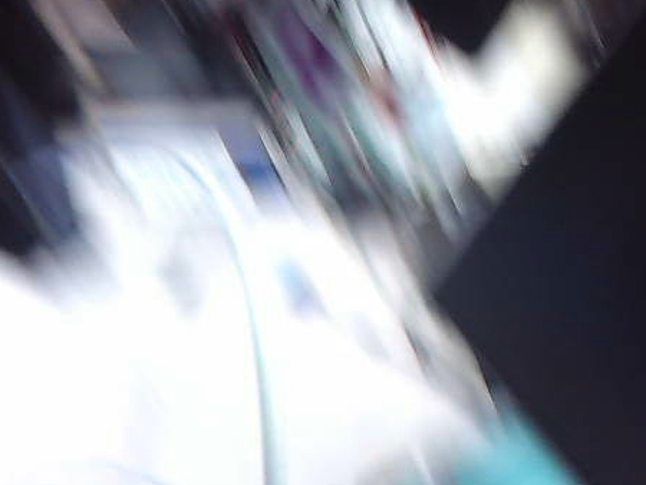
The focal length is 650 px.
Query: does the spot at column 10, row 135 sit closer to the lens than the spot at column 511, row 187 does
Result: Yes.
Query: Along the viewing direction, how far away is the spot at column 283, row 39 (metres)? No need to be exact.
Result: About 0.94 metres.
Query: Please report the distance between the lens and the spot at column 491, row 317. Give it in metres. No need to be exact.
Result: About 0.46 metres.
